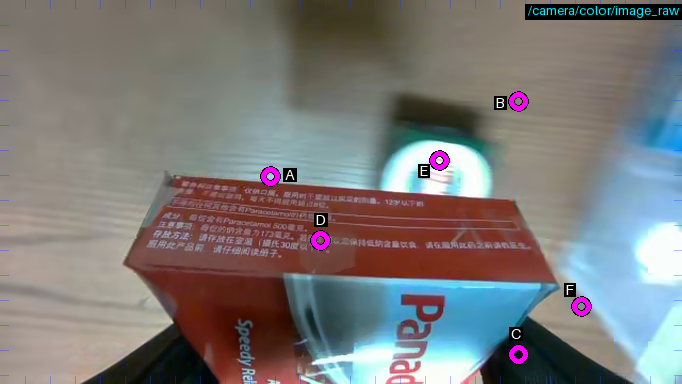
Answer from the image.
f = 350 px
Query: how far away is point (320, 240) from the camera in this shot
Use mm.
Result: 67
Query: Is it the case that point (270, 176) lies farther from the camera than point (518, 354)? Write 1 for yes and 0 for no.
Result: 1
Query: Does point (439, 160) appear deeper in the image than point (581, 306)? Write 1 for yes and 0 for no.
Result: 0
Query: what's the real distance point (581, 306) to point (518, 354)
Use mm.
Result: 277
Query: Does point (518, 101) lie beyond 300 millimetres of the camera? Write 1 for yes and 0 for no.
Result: 0
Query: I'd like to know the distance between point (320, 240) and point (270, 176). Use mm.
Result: 165
